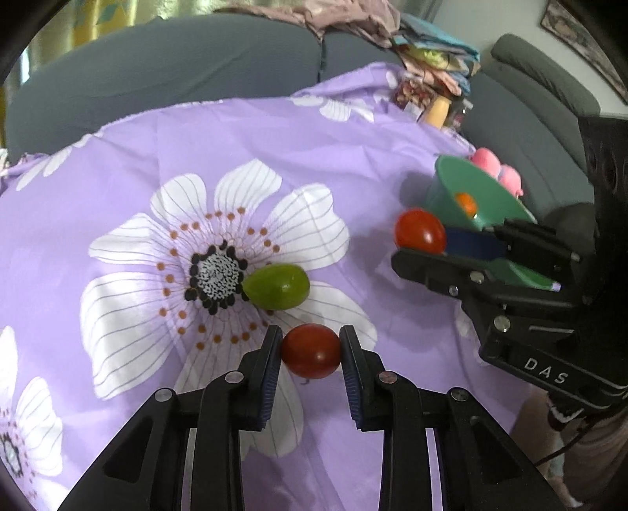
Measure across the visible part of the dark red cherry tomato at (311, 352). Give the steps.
Real size ≈ 2.6 cm
Opposite edges: (311, 323), (311, 379)
Apparent size = 379 − 323 = 56 px
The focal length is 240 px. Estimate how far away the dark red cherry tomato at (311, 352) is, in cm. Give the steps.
Distance from the camera = focal length × real size / apparent size = 240 × 2.6 / 56 = 11.1 cm
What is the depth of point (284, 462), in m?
0.115
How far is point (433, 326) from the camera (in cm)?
18.3
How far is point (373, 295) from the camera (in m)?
0.198
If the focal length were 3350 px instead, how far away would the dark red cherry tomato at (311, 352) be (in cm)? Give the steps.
Distance from the camera = focal length × real size / apparent size = 3350 × 2.6 / 56 = 155.5 cm
